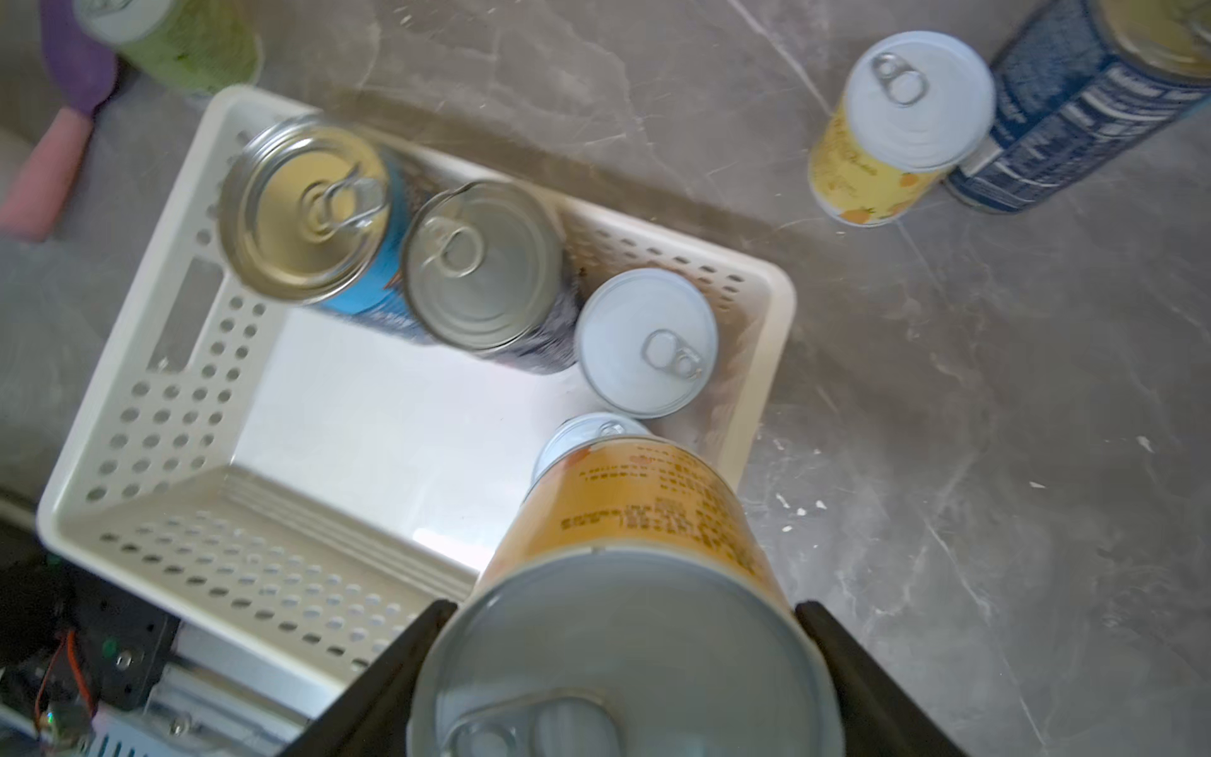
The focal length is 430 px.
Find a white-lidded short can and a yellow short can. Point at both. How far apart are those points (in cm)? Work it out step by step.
White-lidded short can: at (645, 341), depth ~ 23.0 cm
Yellow short can: at (897, 125), depth ~ 23.0 cm
Difference across the image ~ 17.5 cm
Depth difference = 23.0 - 23.0 = 0.0 cm
Distance = sqrt(difference across the image**2 + depth difference**2) = sqrt(17.5**2 + 0.0**2) = 17.5 cm
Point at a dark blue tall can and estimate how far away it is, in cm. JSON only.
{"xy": [1074, 111], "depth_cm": 20.3}
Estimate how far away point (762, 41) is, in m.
0.306
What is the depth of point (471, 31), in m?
0.327
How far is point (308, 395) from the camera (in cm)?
30.7
